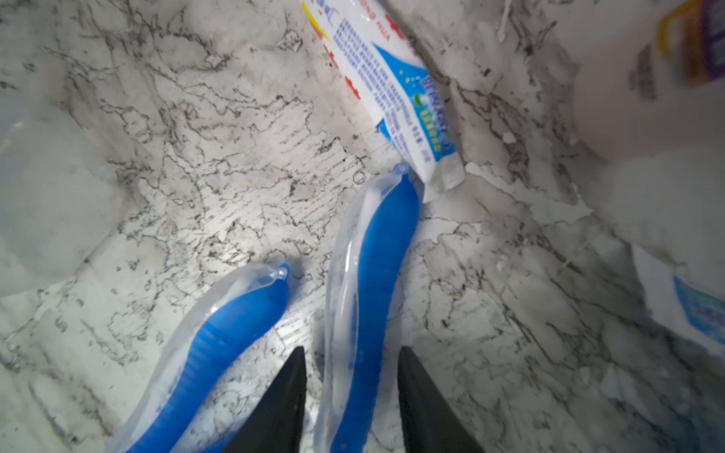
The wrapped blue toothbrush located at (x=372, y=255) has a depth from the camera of 8.4 centimetres.
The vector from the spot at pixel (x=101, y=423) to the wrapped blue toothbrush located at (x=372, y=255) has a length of 14.2 centimetres.
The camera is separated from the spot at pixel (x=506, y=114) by 9.7 centimetres.
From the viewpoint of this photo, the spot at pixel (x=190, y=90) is 10.7 centimetres away.
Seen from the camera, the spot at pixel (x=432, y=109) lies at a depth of 8.1 centimetres.
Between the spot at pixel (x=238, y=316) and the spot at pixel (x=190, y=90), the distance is 9.0 centimetres.
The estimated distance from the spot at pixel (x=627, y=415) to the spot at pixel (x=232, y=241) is 16.5 centimetres.
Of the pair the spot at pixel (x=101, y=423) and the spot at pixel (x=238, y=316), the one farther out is the spot at pixel (x=101, y=423).
